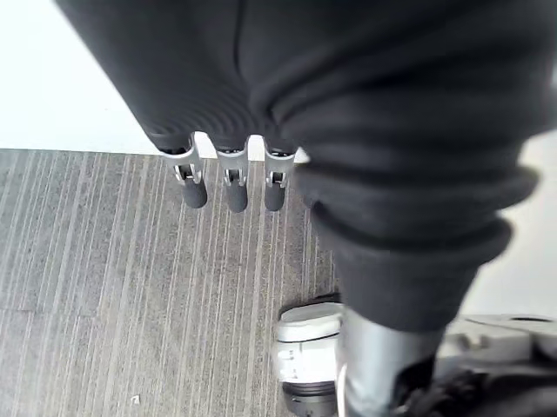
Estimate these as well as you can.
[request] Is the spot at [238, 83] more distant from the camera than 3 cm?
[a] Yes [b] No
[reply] [a] Yes
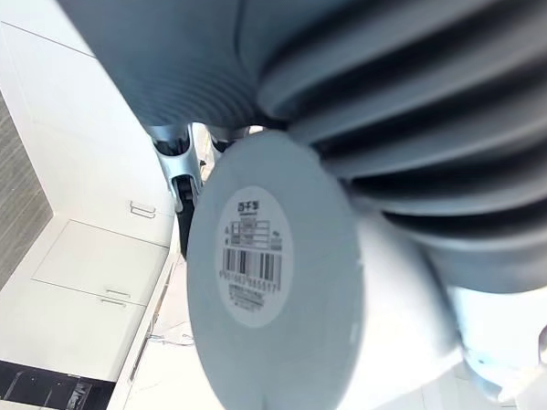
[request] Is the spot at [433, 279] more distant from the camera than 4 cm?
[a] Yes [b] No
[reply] [a] Yes
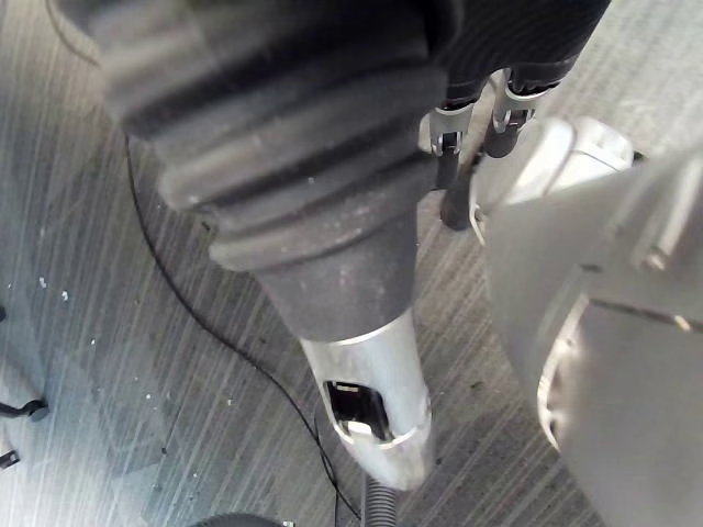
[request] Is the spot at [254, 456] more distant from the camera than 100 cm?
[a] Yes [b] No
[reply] [b] No
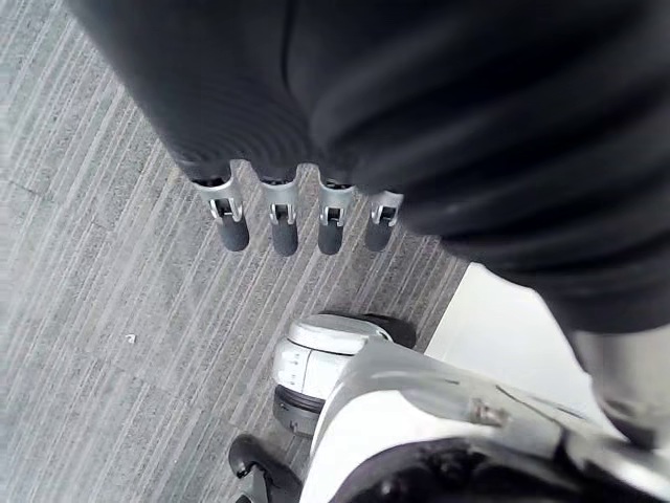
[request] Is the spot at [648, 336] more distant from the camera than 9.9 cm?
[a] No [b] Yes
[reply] [a] No
